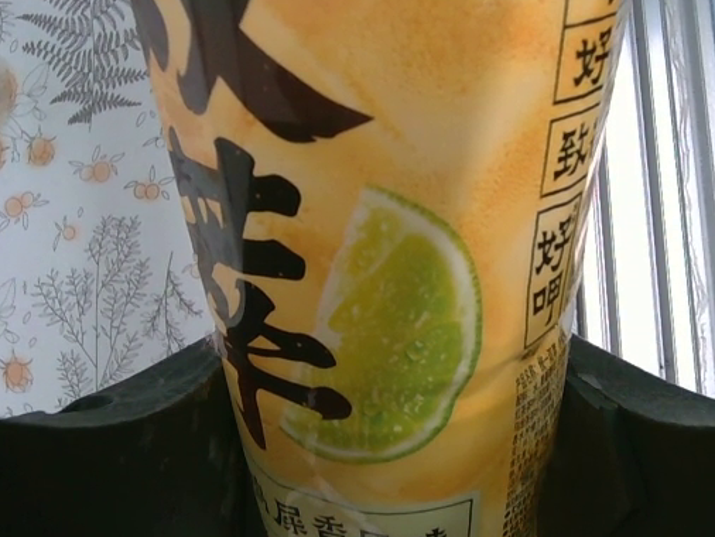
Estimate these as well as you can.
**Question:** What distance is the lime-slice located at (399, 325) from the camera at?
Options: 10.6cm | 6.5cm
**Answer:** 6.5cm

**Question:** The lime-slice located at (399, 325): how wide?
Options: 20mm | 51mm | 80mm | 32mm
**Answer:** 20mm

